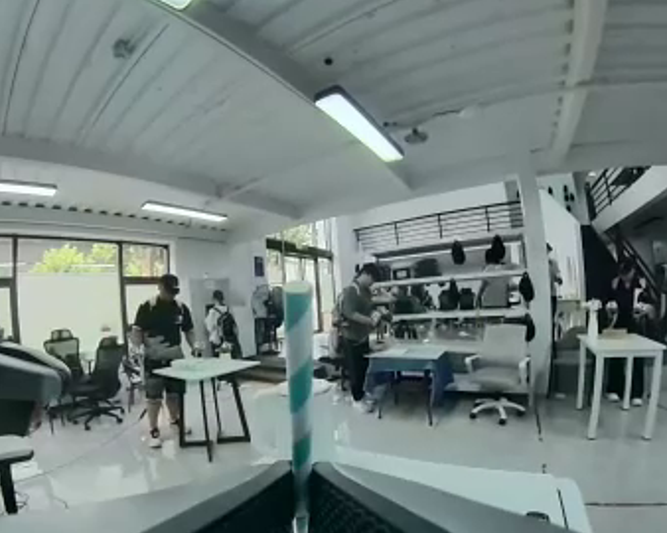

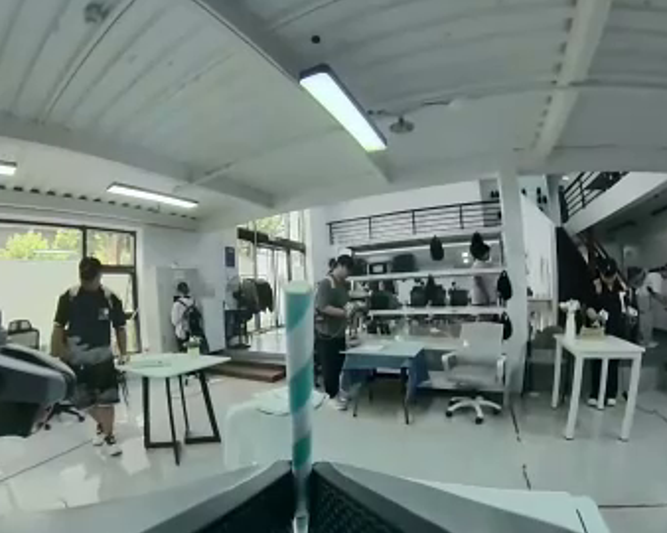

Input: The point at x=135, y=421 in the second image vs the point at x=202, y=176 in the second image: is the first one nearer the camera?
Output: yes
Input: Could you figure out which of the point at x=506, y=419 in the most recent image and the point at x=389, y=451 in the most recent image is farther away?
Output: the point at x=506, y=419 in the most recent image
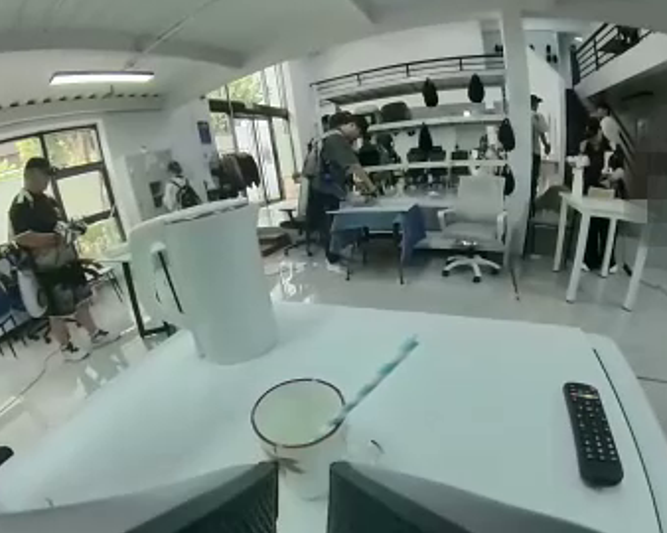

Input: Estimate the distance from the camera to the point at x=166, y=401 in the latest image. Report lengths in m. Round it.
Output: approx. 0.4 m
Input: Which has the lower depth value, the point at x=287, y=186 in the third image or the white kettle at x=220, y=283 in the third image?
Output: the white kettle at x=220, y=283 in the third image
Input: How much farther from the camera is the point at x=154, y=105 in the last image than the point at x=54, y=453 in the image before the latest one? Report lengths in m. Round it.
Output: 2.8 m
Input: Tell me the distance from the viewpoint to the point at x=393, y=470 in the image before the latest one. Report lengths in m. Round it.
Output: approx. 1.7 m
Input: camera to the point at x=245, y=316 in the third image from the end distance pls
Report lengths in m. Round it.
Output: approx. 5.6 m
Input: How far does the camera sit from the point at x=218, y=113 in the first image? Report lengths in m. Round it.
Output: approx. 2.3 m
